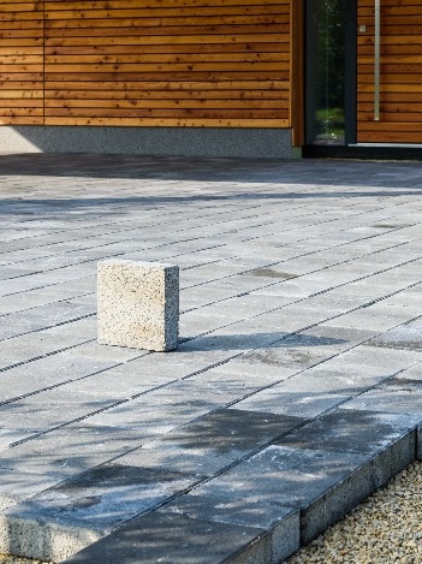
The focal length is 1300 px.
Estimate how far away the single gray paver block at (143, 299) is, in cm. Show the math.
Edge pixels: (138, 260), (138, 349)
Actual span: about 30.4 cm
Span in the image = 349 - 260 = 89 px
Distance = focal length * actual span / span in the image = 1300 * 30.4 / 89 = 444.0 cm
